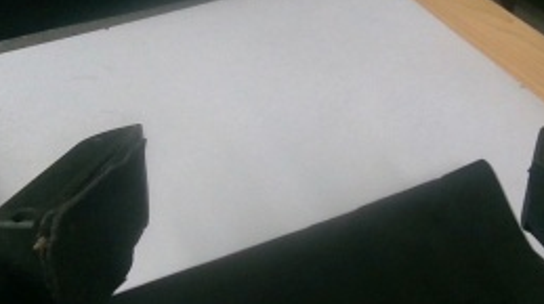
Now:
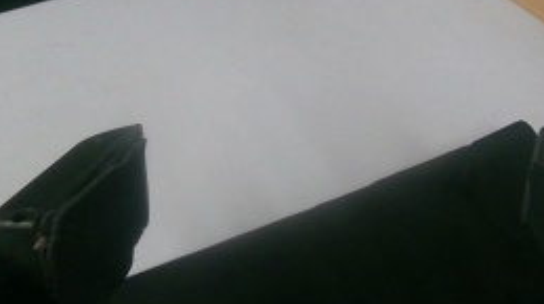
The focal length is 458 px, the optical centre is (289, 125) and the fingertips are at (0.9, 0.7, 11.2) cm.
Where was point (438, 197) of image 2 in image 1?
[412, 221]
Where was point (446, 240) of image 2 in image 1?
[418, 257]
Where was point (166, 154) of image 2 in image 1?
[176, 177]
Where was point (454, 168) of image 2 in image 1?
[427, 197]
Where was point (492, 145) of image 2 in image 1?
[459, 179]
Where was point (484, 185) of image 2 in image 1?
[450, 212]
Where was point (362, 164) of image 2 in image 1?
[348, 191]
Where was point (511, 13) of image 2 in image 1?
[480, 64]
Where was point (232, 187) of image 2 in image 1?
[233, 208]
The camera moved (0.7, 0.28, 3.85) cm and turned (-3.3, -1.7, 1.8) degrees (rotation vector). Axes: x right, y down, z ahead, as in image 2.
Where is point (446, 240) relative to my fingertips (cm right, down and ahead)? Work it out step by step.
Match in image 1: (418, 257)
Lens distortion: small
With the camera's turn undone = (418, 257) rotated by (3.3, 1.7, -1.8) degrees = (434, 226)
Disparity in y = 226 - 240 = -14 px
Pixels from centre = 226 - 125 = 101 px
Depth = (focal length * move down - pixels from centre * move ahead) / disparity = (458 * 0.28 - 101 * 3.85) / (-14) = (128.24 - 388.85) / (-14) = -260.61 / (-14) = 18.6 cm
Right of the camera = (x - centre x) * depth / focal length = (446 - 289) * 18.6 / 458 = 6.4 cm
Down from the camera = (y - centre y) * depth / focal length = (240 - 125) * 18.6 / 458 = 4.7 cm
Offset = (right, down, depth) - fingertips = (6.4, 4.7, 18.6) - (0.9, 0.7, 11.2) = (5.5, 4.0, 7.4) cm
Would closing now pinch that exact spot? no
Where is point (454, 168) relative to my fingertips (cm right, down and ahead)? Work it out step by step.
Match in image 1: (427, 197)
Lens distortion: small, but the shift is too small to rely on once the turn is undone
Depth: about 20.2 cm
Right of the camera = (x - centre x) * depth / focal length = (454 - 289) * 20.2 / 458 = 7.3 cm
Down from the camera = (y - centre y) * depth / focal length = (168 - 125) * 20.2 / 458 = 1.9 cm
Offset = (right, down, depth) - fingertips = (7.3, 1.9, 20.2) - (0.9, 0.7, 11.2) = (6.4, 1.2, 9.0) cm
Would closing now pinch that exact spot? no
